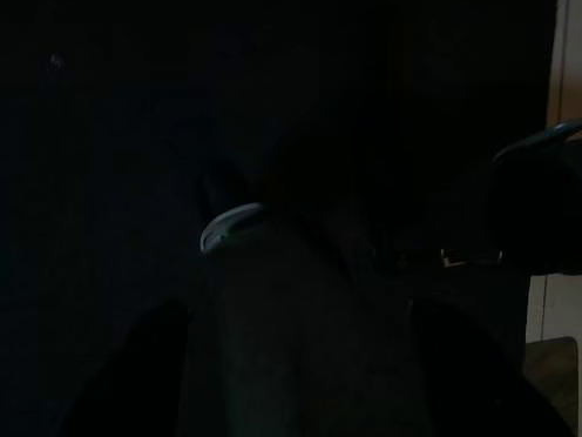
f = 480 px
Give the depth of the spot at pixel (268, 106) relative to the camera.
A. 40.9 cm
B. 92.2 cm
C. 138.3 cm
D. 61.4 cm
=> D. 61.4 cm
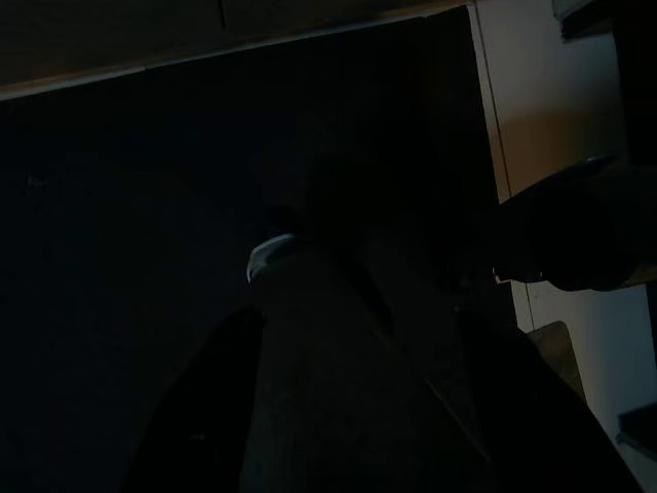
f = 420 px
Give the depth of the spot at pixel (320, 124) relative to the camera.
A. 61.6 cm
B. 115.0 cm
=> A. 61.6 cm
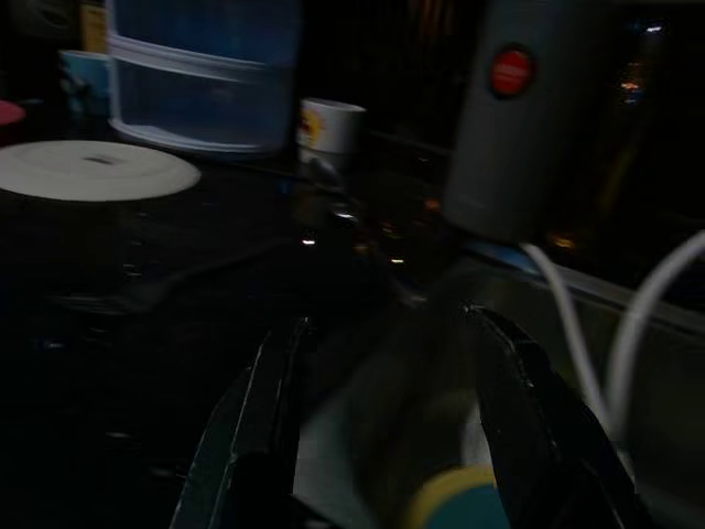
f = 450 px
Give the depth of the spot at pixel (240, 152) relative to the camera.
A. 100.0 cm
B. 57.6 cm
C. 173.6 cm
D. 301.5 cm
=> B. 57.6 cm
